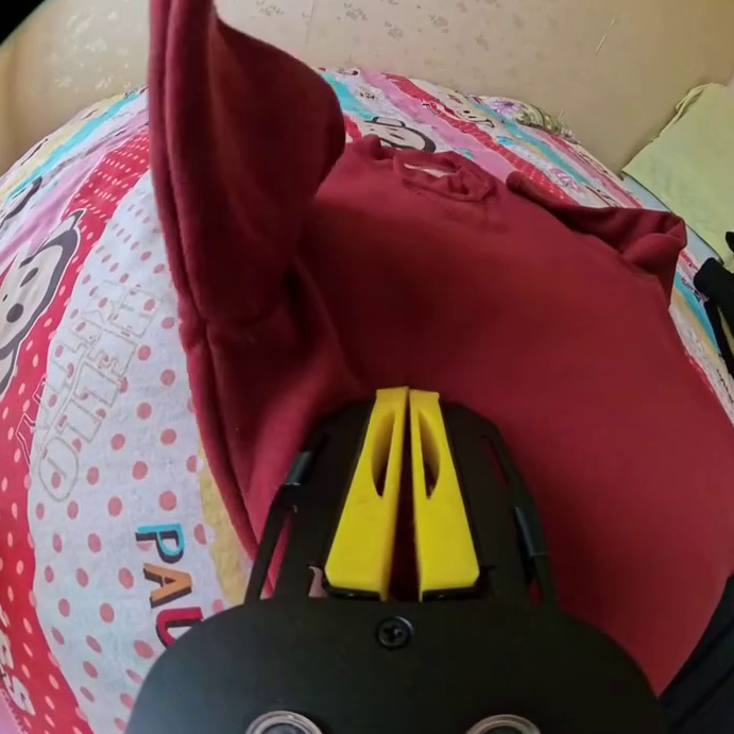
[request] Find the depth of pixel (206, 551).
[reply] Approx. 10.2 cm.
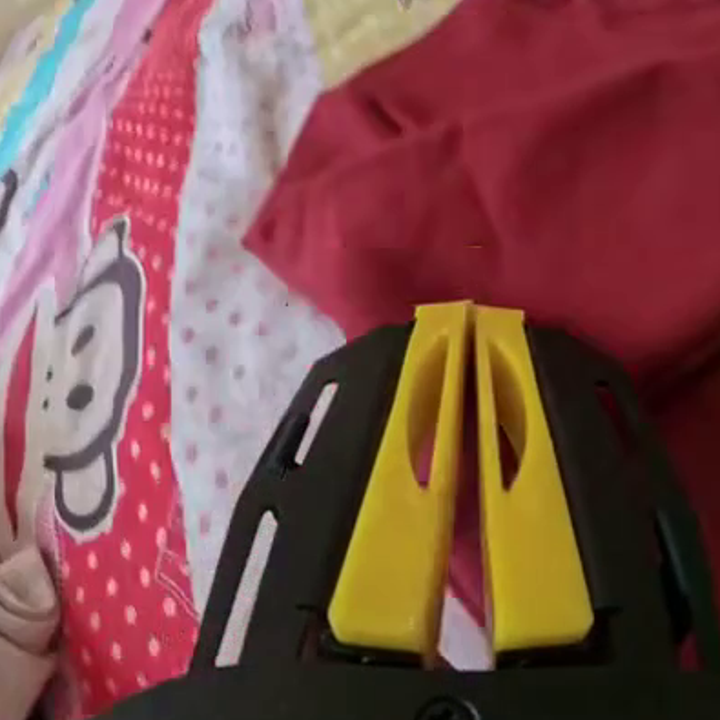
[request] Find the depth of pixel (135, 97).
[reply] Approx. 46.3 cm.
